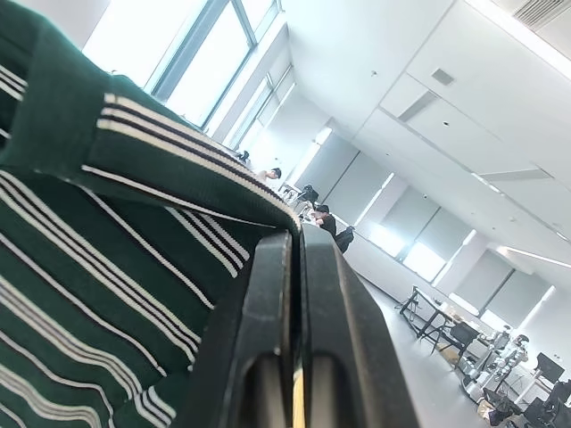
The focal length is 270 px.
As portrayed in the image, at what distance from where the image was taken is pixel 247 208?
0.093 m

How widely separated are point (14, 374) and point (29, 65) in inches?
5.12

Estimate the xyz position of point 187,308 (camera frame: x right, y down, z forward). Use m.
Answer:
(-0.042, 0.035, 0.112)

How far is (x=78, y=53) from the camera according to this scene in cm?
9.1

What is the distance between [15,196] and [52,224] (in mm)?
15

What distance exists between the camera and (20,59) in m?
0.082

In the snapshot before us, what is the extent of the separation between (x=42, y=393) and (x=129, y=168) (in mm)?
124

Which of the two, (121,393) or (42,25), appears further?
(121,393)

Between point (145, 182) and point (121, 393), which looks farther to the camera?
point (121, 393)

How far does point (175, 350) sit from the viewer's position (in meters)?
0.117

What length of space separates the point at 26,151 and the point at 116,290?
59 mm

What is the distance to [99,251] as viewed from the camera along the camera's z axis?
0.108 metres

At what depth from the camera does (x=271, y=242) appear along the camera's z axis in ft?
0.250

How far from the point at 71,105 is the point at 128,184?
3.2 cm

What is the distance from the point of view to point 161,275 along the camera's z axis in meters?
0.109

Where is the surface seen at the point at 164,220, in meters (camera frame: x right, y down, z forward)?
(-0.046, -0.002, 0.099)

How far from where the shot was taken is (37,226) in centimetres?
10.5

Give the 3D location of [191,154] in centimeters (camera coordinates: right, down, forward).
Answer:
(-3.1, -2.2, 8.6)

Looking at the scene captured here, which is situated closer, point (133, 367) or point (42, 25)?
point (42, 25)

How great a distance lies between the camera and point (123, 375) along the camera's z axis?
123mm

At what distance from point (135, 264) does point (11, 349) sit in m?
0.073
